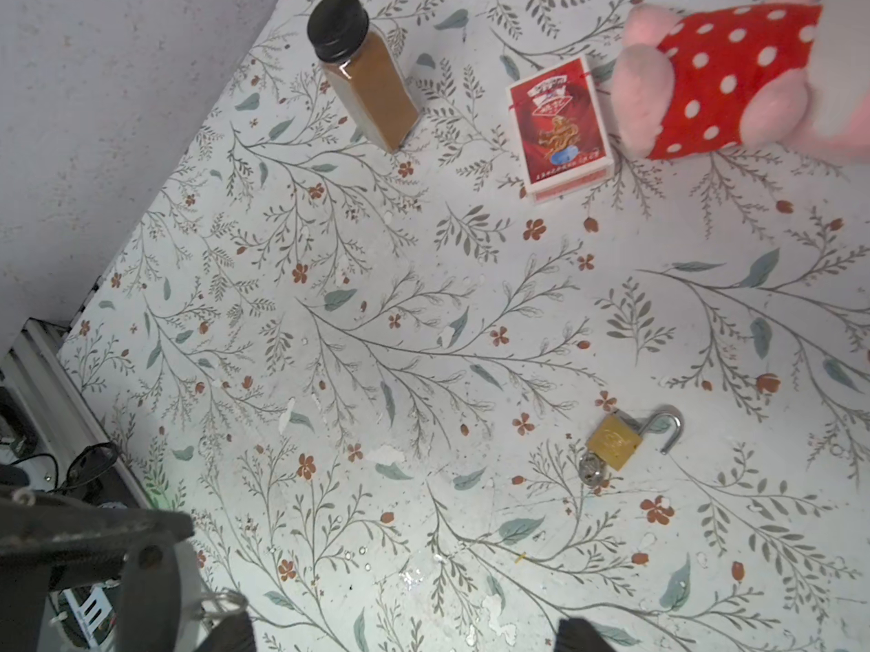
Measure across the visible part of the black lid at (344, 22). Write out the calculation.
Physical size ~ 4.2 cm
Endpoints: (310, 41), (365, 12)
Size in pixels = sqrt((365 - 310)**2 + (41 - 12)**2) = 62 px
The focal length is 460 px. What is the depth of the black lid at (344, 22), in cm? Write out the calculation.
Distance = focal length * physical size / size in pixels = 460 * 4.2 / 62 = 31.2 cm
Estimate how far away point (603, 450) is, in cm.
28.8
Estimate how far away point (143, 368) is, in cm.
47.6
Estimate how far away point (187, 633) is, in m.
0.10
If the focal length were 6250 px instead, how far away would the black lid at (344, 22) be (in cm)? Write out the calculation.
Distance = focal length * physical size / size in pixels = 6250 * 4.2 / 62 = 423.4 cm
